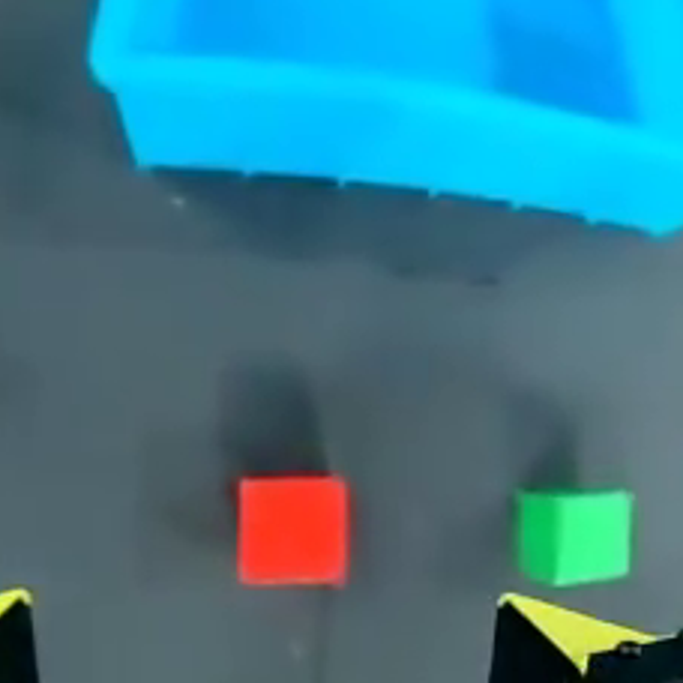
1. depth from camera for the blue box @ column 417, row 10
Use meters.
0.233 m
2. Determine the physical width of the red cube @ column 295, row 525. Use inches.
1.3 in
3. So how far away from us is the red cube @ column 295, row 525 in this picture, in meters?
0.177 m
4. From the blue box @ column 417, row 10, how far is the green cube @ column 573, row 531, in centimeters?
21.4 cm
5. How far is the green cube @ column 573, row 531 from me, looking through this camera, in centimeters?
18.3 cm
